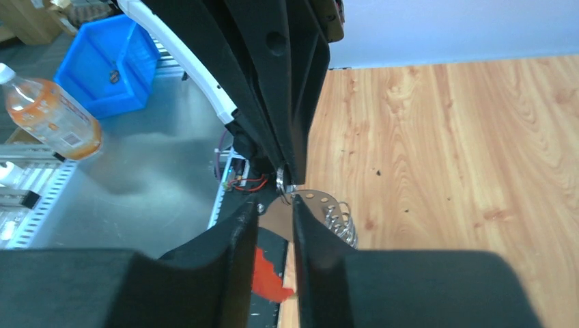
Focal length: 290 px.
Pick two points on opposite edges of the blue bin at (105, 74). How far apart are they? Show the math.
True size ≈ 19.6 cm
Edge pixels: (72, 45), (151, 88)
Size in pixels = √((151 - 72)² + (88 - 45)²) = 90 px
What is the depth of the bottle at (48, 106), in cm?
51.1
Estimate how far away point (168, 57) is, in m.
0.76
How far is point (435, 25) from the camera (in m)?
0.58
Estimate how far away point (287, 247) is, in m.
0.43
